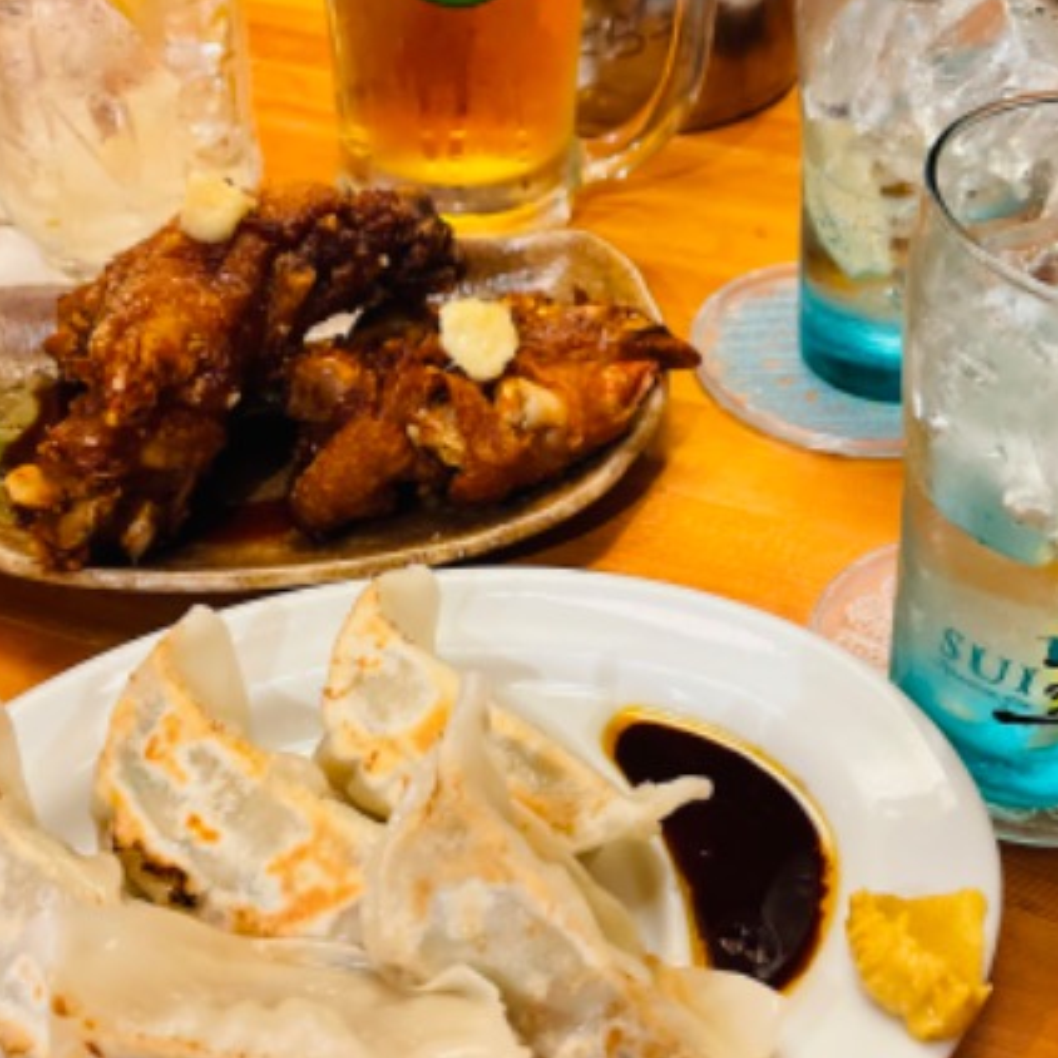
Determine the distance from the blue printed coaster at pixel column 780, row 372 to the brown ceramic plate at pixel column 234, row 545. (in millimeters) Roughly is fine. Just the number.
=> 151
